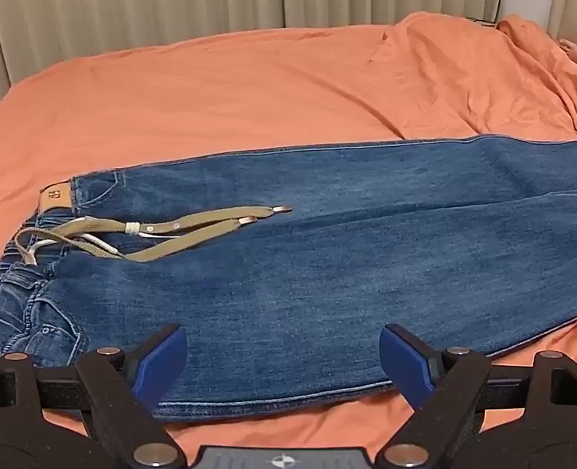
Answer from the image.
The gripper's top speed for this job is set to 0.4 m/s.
Question: Could you work out the distance between the khaki drawstring belt at (166,227) and the orange sheet at (223,87) (centimeters)?
Answer: 44.0 centimeters

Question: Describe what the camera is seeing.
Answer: A pair of blue jeans is laid out on an orange cloth, with a khaki drawstring resting near the waist. Pale curtains hang in the background. A black gripper with blue pads shows along the bottom edge.

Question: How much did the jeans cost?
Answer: Can't tell from the photo.

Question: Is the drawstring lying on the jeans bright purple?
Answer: No, the drawstring is khaki, not purple.

Question: Between the point at (301,425) and the orange sheet at (223,87), which is at greater depth?
Answer: the orange sheet at (223,87)

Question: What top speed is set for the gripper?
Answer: The gripper's top speed is set to 0.4 m/s.

Question: How far does the camera sit from the point at (411,388) (centimeters)?
Answer: 10.7 centimeters

